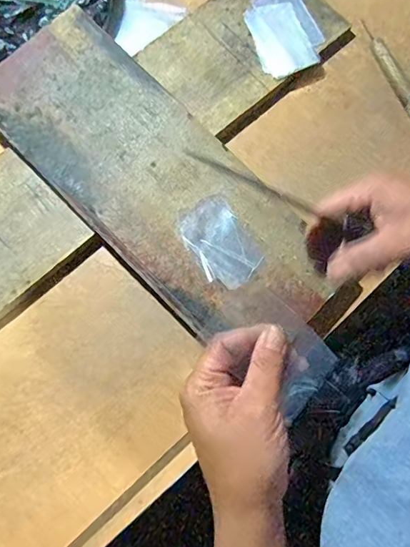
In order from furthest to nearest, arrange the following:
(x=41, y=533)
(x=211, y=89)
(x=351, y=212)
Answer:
(x=211, y=89) → (x=41, y=533) → (x=351, y=212)

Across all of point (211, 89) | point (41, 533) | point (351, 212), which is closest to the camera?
point (351, 212)

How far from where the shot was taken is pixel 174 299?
19.86 inches

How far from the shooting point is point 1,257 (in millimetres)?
532

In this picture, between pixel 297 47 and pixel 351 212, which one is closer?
pixel 351 212

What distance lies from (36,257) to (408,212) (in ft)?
1.35

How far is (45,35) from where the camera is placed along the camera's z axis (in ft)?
1.76

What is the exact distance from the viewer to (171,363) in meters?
0.53

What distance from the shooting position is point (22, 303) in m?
0.54

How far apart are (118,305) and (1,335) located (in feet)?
0.46

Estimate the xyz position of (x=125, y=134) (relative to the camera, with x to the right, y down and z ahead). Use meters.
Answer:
(-0.096, -0.169, 0.526)

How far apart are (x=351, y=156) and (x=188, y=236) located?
0.827 feet

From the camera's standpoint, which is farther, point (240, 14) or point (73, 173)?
point (240, 14)

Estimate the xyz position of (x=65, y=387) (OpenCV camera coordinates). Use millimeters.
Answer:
(-160, 130, 526)

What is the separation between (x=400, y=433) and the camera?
0.989 feet

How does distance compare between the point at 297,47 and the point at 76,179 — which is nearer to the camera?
the point at 76,179

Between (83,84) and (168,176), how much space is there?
16.0 cm

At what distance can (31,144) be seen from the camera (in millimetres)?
525

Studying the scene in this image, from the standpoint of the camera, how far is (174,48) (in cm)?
58.0

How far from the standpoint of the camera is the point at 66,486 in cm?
50.9

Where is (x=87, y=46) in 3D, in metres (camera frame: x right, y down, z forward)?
(-0.148, -0.285, 0.538)

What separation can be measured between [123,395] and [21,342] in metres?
0.14

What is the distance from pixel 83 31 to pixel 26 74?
90mm
